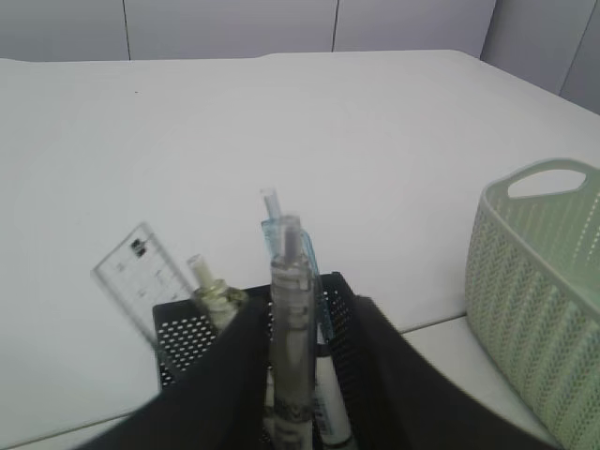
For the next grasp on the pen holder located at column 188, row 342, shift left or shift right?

left

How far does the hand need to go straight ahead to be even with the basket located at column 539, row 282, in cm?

9.9

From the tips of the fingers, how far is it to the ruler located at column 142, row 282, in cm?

5.1

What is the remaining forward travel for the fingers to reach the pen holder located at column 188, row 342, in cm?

2.6

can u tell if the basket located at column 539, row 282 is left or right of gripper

right

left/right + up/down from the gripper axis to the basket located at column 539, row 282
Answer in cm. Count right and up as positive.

(11.4, -4.2)

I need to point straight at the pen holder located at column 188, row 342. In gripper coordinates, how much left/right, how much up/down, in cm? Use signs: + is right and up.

(-3.9, -2.3)

